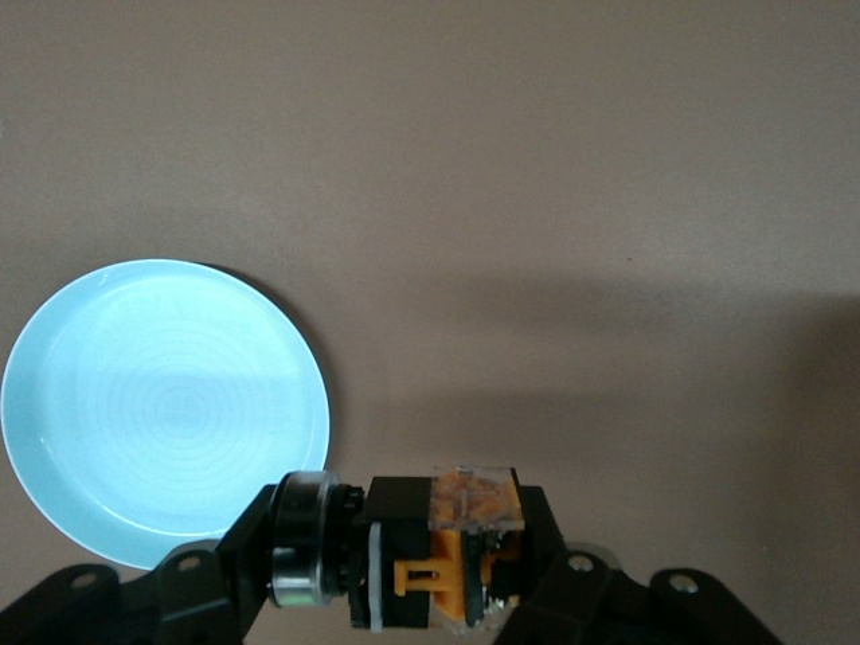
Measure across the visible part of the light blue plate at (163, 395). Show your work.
Actual span ≈ 18.2 cm
Opposite edges: (27, 490), (284, 315)
Span in pixels = √((284 - 27)² + (490 - 315)²) = 311 px
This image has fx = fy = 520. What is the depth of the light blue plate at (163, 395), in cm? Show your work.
Depth = focal length · actual span / span in pixels = 520 · 18.2 / 311 = 30.4 cm
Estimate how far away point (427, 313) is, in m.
0.313
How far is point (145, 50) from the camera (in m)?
0.287
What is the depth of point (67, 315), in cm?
29.4
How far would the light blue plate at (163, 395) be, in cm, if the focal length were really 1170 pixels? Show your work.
Depth = focal length · actual span / span in pixels = 1170 · 18.2 / 311 = 68.5 cm
